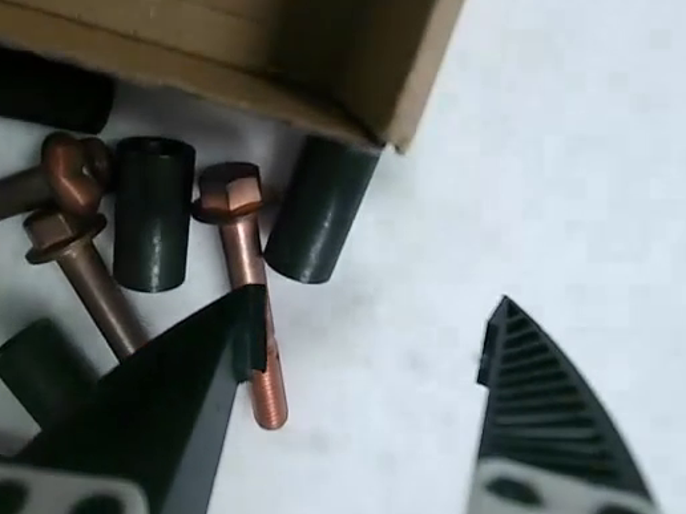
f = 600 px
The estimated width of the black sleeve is 1.8 cm.
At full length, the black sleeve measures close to 3.7 cm.
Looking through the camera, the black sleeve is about 13.9 cm away.
